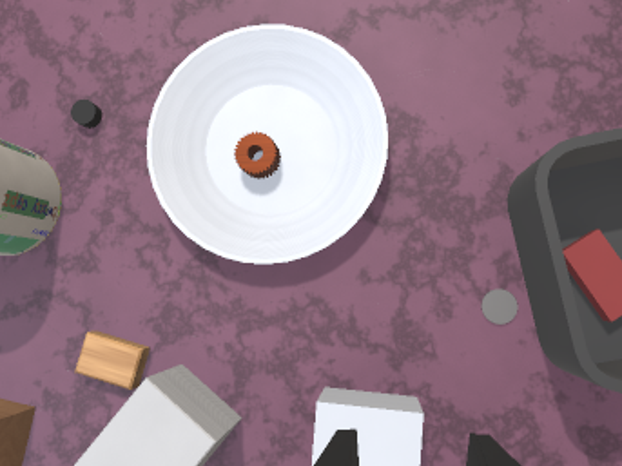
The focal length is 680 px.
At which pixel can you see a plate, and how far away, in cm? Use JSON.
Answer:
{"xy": [281, 106], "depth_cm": 44.4}

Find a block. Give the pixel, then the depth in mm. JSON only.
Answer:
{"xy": [156, 445], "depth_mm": 366}

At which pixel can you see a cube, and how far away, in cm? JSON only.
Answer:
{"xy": [379, 446], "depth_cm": 36.8}

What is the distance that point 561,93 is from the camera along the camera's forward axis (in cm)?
43.1

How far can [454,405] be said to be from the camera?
16.60 inches

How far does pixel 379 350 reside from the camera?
42.9cm

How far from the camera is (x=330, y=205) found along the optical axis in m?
0.43

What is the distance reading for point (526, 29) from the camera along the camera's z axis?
0.44 m

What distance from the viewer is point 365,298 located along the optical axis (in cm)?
43.2

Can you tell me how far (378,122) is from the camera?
1.371 ft

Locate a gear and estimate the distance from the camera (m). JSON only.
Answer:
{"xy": [254, 147], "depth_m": 0.430}

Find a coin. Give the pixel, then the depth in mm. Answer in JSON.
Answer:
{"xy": [499, 307], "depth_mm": 422}
